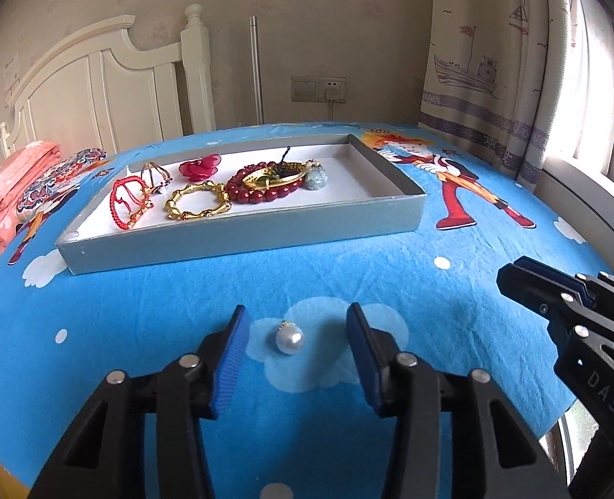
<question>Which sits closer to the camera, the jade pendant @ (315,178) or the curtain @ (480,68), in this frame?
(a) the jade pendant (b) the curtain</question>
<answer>a</answer>
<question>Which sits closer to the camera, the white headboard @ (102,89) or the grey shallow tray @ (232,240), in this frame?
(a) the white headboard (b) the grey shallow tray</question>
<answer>b</answer>
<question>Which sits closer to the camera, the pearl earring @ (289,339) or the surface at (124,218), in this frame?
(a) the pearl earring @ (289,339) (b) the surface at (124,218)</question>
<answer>a</answer>
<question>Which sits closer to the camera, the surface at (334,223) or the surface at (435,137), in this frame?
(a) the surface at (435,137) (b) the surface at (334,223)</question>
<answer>b</answer>
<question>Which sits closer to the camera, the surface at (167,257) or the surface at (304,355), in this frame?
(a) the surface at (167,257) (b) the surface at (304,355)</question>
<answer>b</answer>
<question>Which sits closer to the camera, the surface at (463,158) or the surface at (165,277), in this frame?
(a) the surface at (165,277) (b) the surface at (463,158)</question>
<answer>a</answer>
